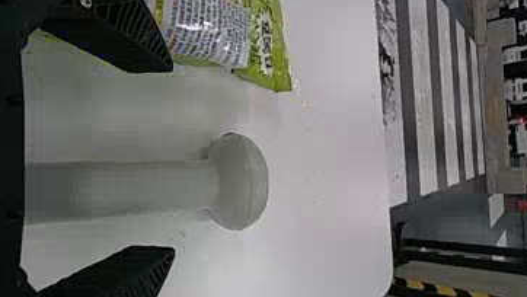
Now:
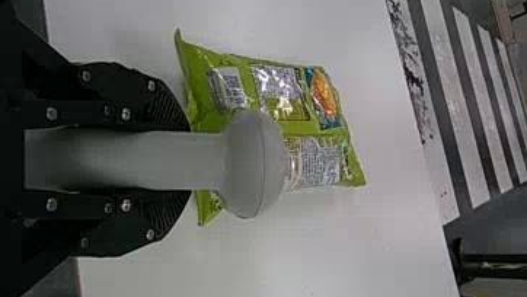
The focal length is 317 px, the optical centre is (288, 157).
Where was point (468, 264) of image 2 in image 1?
[406, 247]
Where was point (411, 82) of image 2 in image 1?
[383, 59]
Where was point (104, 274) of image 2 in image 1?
out of view
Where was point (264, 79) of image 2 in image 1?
out of view
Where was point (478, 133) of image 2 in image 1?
[437, 124]
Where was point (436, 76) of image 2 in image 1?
[408, 60]
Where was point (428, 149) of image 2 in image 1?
[389, 130]
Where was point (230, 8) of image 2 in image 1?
out of view
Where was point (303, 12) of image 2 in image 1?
out of view
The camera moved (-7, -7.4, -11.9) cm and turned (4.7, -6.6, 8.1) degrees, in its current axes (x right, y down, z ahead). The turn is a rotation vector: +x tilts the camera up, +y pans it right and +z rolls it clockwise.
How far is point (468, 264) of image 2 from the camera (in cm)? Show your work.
Match in image 1: (406, 247)
Lens distortion: small
Without the rotation = (406, 247) rotated by (-4.7, 6.6, -8.1) degrees = (468, 260)
Shift in y = 260 - 264 = -4 px, too small to triangulate
Estimated depth ≈ 242.9 cm
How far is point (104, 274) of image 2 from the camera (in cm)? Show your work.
Match in image 1: out of view, so can't triangulate
Estimated depth ≈ 23.2 cm
